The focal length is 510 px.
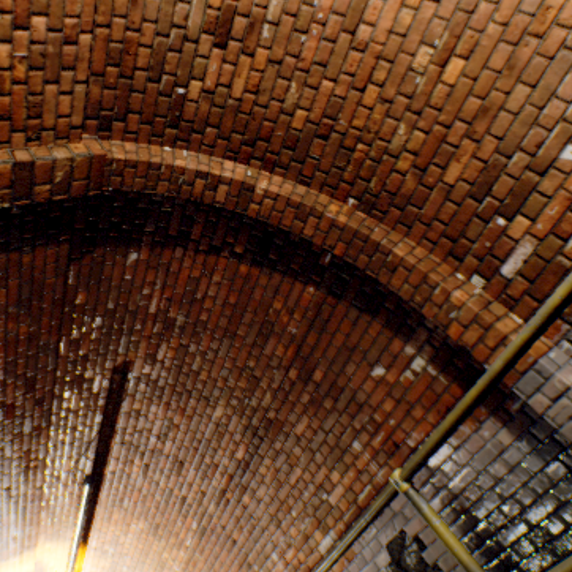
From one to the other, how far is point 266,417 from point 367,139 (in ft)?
9.78

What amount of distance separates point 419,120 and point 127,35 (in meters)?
1.88

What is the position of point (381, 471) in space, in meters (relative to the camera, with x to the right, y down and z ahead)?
(0.71, 1.42, 4.49)

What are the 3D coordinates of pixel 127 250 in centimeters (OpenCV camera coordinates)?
(-132, -29, 404)

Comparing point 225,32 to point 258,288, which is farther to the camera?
point 258,288

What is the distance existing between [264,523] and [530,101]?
4941mm

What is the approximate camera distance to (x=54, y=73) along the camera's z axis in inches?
103

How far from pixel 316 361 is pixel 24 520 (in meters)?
4.48

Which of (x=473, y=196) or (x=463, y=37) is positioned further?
(x=473, y=196)

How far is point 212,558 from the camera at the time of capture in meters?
6.97

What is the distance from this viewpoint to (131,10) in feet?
8.89

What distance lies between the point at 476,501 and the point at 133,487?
435 cm

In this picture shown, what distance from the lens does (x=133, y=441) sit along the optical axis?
6.01 meters

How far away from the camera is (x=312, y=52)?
3.06 meters

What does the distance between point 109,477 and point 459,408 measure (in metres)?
5.61

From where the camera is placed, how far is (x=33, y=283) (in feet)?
12.1

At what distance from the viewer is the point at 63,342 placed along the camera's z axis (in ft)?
15.0

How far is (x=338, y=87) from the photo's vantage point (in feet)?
10.4

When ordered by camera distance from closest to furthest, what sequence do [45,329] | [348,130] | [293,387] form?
[348,130], [45,329], [293,387]

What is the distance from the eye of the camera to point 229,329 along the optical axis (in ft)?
15.4

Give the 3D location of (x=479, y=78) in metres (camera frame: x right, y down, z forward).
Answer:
(1.08, -1.18, 2.89)

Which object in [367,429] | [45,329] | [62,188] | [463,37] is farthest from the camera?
[367,429]

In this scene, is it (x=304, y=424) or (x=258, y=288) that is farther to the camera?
(x=304, y=424)
